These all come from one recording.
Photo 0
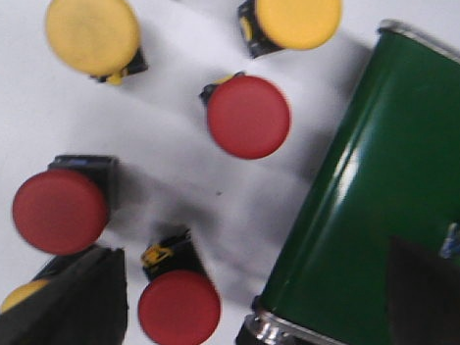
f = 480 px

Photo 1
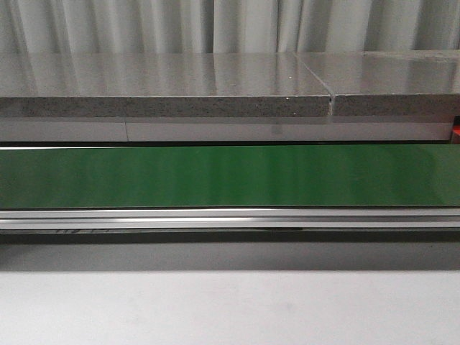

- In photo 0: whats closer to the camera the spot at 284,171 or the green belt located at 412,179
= green belt located at 412,179
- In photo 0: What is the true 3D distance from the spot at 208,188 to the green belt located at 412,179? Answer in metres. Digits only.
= 0.119
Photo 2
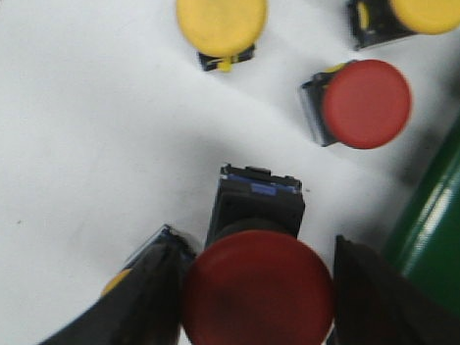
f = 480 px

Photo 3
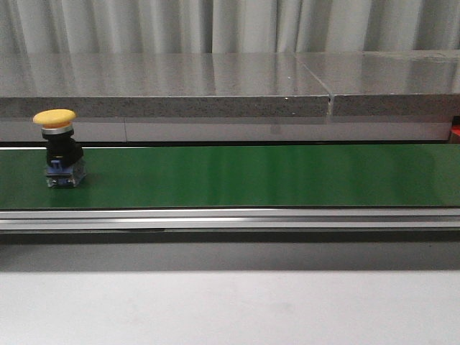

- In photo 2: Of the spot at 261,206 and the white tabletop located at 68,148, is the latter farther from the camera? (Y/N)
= Y.
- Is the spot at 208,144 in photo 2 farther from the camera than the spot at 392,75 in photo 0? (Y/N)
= Y.
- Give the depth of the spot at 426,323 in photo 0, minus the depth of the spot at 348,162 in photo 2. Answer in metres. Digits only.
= -0.186
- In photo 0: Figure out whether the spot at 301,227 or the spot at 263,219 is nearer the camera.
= spot at 301,227
